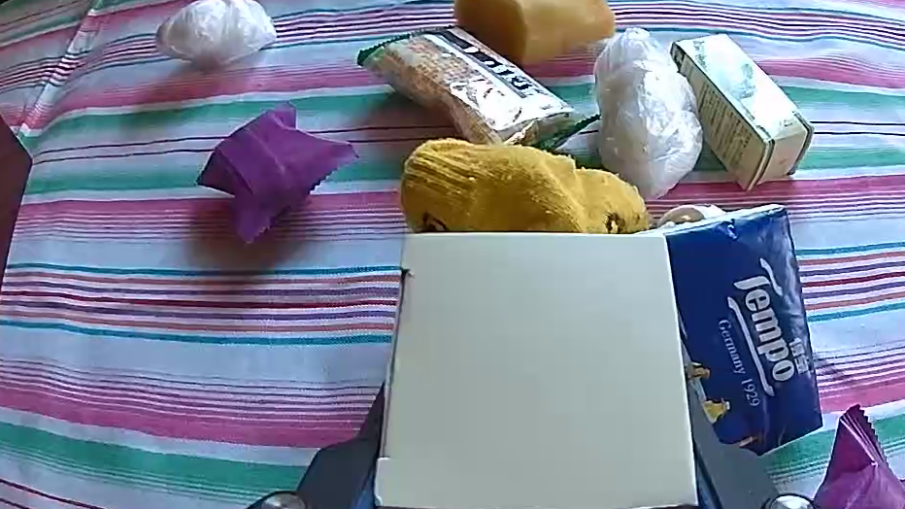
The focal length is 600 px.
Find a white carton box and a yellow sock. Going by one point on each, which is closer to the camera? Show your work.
White carton box: at (534, 384), depth ≈ 9.2 cm
Yellow sock: at (519, 185), depth ≈ 17.5 cm
Comparison: 9.2 < 17.5
Closer: white carton box
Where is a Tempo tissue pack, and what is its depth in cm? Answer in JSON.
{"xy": [753, 325], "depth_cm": 16.4}
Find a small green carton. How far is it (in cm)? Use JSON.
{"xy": [743, 107], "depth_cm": 24.1}
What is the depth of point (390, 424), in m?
0.088
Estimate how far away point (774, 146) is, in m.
0.232
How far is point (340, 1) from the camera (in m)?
0.328
